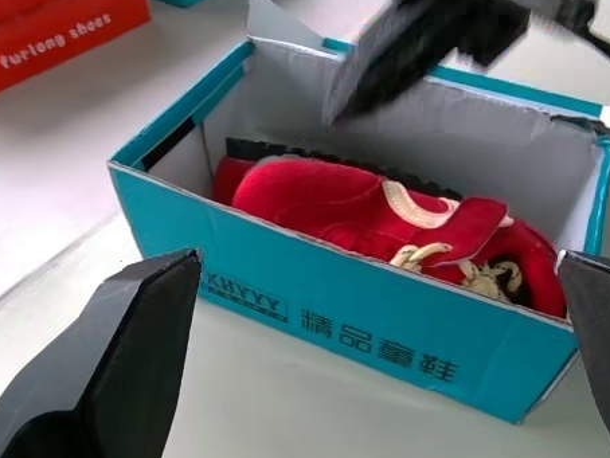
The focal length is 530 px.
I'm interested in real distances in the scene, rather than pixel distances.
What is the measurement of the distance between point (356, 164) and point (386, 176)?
34 millimetres

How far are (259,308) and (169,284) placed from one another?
0.635ft

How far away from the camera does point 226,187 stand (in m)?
0.313

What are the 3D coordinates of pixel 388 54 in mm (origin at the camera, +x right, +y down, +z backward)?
(34, -70, -214)

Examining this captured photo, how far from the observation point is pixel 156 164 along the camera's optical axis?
0.283 m

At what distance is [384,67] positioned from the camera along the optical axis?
21.9 cm

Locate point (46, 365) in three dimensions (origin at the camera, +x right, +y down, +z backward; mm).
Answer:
(-31, 17, -66)

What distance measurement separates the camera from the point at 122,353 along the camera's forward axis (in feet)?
0.223

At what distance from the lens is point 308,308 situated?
0.256 meters

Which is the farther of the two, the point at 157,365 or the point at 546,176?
the point at 546,176

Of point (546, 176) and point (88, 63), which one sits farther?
point (88, 63)

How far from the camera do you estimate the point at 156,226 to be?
26.6 centimetres

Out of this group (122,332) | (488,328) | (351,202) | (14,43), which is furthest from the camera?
(14,43)

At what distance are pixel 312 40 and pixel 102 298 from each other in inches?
12.87

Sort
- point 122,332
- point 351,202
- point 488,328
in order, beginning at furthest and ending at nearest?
point 351,202
point 488,328
point 122,332

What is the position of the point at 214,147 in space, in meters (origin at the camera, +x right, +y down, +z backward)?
(-0.054, -0.049, -0.328)

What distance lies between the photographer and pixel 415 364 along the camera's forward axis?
24.8 cm

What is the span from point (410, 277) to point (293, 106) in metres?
0.176

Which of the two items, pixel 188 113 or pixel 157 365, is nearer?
pixel 157 365

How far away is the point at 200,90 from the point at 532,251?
194mm

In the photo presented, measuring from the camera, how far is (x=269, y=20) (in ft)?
1.112

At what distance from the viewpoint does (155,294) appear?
0.259 feet

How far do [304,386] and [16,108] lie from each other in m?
0.337
